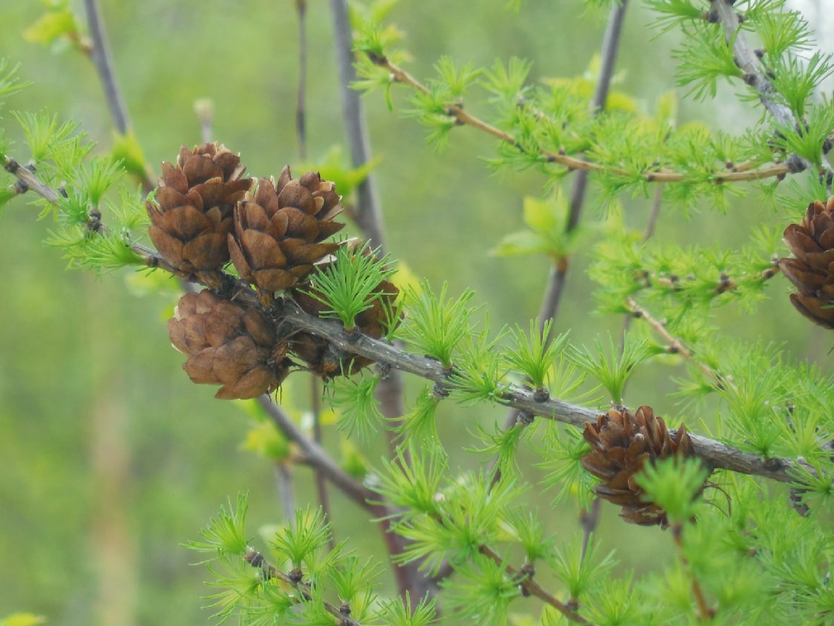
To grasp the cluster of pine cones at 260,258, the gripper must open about 5.1 cm.
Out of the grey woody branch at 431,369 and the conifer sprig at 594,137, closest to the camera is the grey woody branch.
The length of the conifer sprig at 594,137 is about 12.1 cm.
